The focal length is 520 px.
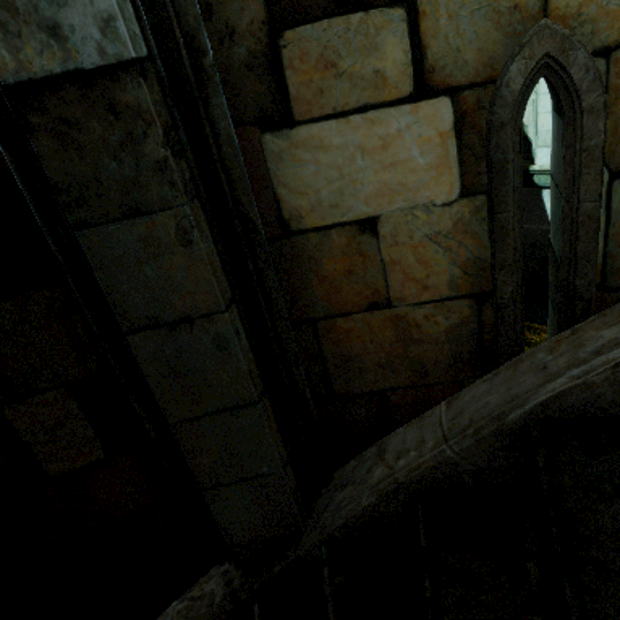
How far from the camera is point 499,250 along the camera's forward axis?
6.27ft

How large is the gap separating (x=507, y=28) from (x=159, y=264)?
1287 millimetres

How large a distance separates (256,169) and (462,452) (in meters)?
1.27

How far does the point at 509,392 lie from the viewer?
1820mm

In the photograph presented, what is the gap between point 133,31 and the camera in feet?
4.56

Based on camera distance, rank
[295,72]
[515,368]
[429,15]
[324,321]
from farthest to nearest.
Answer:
[324,321] → [515,368] → [295,72] → [429,15]

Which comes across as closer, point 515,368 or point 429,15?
point 429,15

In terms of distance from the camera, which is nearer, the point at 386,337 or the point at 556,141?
the point at 556,141

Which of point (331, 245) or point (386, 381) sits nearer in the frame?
point (331, 245)

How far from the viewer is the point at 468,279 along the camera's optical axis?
2.03 meters

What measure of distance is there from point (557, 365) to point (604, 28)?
1.04 metres

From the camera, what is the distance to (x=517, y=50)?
1.63 metres

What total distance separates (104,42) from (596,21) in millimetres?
1383

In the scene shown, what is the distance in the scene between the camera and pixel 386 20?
166cm

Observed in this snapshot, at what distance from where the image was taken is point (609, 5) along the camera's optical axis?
1.54 m

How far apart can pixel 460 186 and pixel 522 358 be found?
680 millimetres

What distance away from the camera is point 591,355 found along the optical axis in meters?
1.64

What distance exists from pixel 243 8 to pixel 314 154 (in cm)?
47

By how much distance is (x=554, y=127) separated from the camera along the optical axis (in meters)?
1.93

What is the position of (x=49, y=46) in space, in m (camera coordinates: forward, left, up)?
(1.37, 0.62, 0.63)

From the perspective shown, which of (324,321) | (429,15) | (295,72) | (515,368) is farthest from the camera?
(324,321)

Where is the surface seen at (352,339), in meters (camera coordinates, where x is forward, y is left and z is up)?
(2.20, -0.18, -0.13)

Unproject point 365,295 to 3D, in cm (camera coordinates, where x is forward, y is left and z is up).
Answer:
(210, -23, 5)
